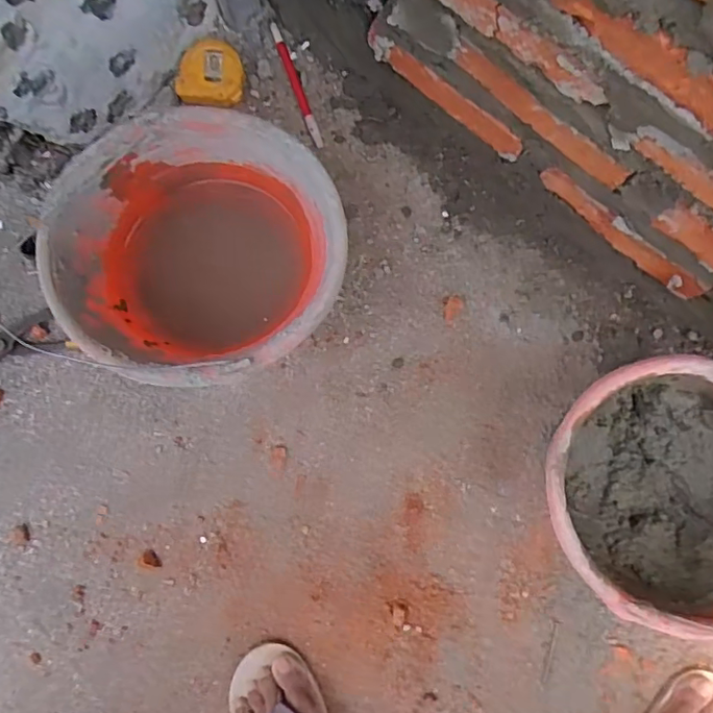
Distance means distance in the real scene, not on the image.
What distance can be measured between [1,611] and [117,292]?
1.293 feet

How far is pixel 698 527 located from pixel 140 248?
612mm

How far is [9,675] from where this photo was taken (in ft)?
2.178

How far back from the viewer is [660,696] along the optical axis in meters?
0.670

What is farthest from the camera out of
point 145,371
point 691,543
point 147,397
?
point 147,397

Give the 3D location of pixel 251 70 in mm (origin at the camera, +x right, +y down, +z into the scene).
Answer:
(-116, -316, 673)

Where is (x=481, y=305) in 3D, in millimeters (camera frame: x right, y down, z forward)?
(139, -56, 678)

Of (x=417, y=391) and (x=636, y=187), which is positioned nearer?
(x=636, y=187)

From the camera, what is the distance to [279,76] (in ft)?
2.199

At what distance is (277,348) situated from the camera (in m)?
0.514

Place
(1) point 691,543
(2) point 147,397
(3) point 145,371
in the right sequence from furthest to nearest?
1. (2) point 147,397
2. (1) point 691,543
3. (3) point 145,371

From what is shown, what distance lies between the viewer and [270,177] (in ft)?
1.893

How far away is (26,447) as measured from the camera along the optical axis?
67.2 centimetres

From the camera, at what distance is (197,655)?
26.66 inches

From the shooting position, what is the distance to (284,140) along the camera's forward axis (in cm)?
52.8

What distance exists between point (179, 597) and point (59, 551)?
14.2 centimetres

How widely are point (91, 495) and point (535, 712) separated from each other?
55.1cm

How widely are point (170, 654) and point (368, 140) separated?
61.3 cm

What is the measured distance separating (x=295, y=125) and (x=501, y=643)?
0.620 m

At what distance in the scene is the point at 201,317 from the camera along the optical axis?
66.6 cm

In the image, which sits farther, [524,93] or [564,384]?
[564,384]

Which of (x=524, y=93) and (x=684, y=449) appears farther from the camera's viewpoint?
(x=684, y=449)

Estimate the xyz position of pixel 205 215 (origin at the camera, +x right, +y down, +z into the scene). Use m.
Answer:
(-0.152, -0.142, 0.612)
